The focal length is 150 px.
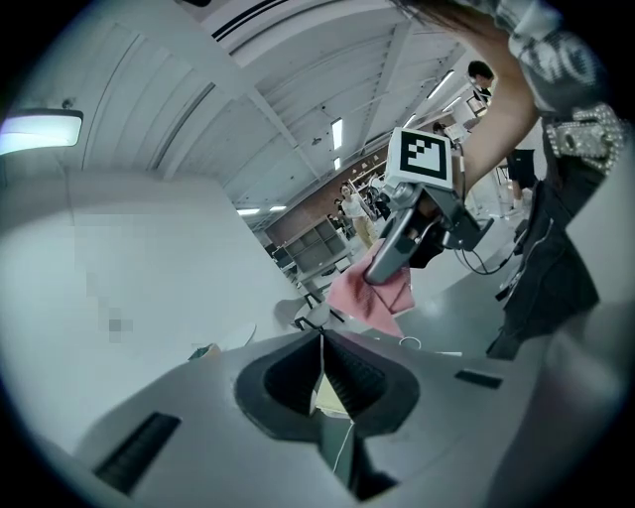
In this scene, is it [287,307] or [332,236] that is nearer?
[287,307]

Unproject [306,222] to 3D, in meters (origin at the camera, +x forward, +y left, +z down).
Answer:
(5.008, 0.439, -1.096)

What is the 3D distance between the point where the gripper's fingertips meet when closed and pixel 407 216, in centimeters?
13.9

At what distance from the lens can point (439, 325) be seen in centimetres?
83.0

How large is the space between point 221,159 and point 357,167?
437.2 centimetres

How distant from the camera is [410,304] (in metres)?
0.175

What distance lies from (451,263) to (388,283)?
2174 millimetres

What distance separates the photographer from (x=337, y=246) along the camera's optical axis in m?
2.443

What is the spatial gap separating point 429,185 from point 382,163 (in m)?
5.796

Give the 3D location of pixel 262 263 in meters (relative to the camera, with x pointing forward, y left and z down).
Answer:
(2.081, 0.821, 0.128)

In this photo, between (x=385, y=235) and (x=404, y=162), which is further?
(x=385, y=235)

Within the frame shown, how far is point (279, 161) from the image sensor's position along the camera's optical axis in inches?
106.85

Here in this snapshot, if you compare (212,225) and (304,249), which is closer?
(212,225)

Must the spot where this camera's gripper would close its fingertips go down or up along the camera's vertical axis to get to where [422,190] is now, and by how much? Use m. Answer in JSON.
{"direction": "up", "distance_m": 0.121}

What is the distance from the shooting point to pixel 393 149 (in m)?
0.132

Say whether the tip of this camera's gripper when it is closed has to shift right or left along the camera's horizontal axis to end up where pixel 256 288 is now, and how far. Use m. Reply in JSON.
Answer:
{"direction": "left", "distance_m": 0.765}

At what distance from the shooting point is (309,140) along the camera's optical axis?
251.8cm

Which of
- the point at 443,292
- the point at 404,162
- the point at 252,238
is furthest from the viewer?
the point at 252,238

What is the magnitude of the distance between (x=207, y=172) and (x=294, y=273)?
404.7 cm

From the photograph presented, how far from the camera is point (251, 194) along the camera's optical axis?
3686 mm

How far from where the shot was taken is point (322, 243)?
246.0 centimetres

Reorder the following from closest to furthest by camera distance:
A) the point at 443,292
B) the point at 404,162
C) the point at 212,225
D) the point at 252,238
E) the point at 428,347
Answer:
the point at 404,162
the point at 428,347
the point at 443,292
the point at 212,225
the point at 252,238

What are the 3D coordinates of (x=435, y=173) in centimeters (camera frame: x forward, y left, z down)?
(11.8, -11.9, -8.4)

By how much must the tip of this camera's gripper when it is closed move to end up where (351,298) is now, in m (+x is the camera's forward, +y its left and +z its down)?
(0.072, -0.034, 0.002)

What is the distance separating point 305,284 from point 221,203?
1.817 m

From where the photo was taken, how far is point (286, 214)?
5.120 meters

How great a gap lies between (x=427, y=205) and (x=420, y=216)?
1.5cm
